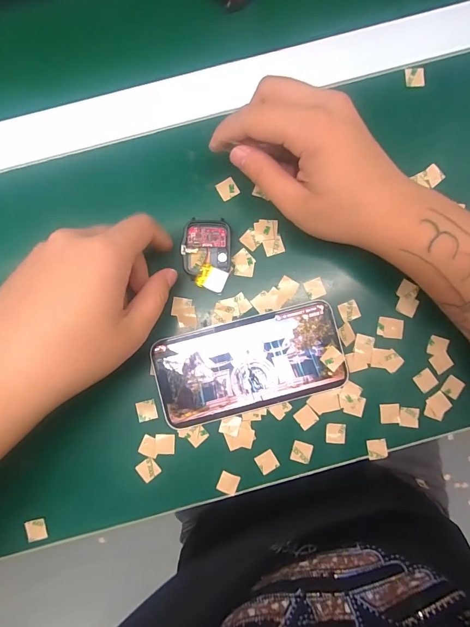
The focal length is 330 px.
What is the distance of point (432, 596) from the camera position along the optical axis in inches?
7.94

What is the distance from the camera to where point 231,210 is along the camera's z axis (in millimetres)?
270

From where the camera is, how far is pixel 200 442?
0.26m

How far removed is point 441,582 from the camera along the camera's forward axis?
0.21 meters

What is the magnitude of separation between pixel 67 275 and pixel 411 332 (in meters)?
0.25

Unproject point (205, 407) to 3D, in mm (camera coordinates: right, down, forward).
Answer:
(-22, 72, 255)

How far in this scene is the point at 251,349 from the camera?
10.12 inches

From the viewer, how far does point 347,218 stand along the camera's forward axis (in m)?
0.21

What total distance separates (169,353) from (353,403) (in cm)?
15.1

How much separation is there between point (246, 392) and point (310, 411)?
5.5 cm

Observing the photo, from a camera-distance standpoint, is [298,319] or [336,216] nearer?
[336,216]

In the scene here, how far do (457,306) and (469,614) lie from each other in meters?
0.18

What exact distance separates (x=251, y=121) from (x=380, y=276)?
0.15 metres

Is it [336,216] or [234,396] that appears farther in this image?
[234,396]

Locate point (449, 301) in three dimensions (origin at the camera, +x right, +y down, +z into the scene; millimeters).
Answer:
(148, -8, 228)

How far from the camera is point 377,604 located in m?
0.21

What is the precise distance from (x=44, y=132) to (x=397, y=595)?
16.67 inches

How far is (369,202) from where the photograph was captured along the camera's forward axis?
205 mm

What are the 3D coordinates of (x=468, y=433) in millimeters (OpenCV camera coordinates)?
(711, 367, 1010)

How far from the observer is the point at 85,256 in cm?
18.0

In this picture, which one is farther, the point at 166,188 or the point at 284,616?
the point at 166,188
